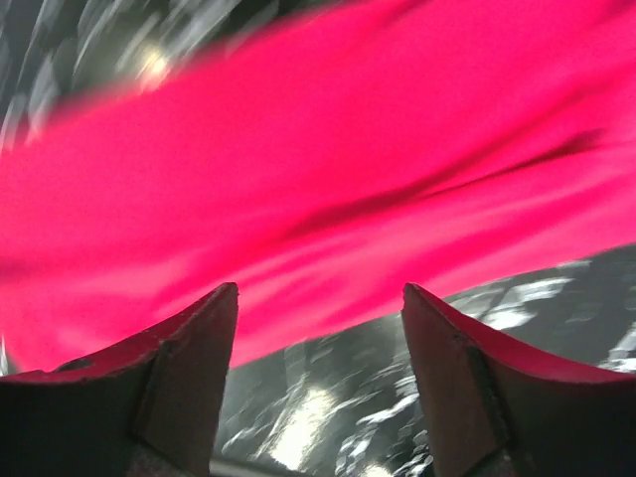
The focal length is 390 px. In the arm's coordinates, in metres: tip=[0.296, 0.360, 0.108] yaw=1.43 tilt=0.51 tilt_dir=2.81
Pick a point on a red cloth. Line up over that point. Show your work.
Red cloth: pixel (440, 144)
Going straight down, the gripper lands at: (303, 219)
Offset right in the picture ≈ 0.082 m
Offset up in the picture ≈ 0.043 m
Picture right, in the arm's axes = (cos(yaw), sin(yaw)) = (cos(1.43), sin(1.43)) = (0.140, 0.990)
Picture up, in the arm's axes = (-sin(yaw), cos(yaw)) = (-0.990, 0.140)
Move = offset right × picture right + offset up × picture up = 0.082 × (0.140, 0.990) + 0.043 × (-0.990, 0.140) = (-0.031, 0.087) m
Goal = tip + move = (0.296, 0.360) + (-0.031, 0.087) = (0.265, 0.447) m
Length of the move = √((-0.031)² + 0.087²) = 0.092 m
Lined up before the move (within 0.02 m)? 0.092 ≥ 0.02, so no
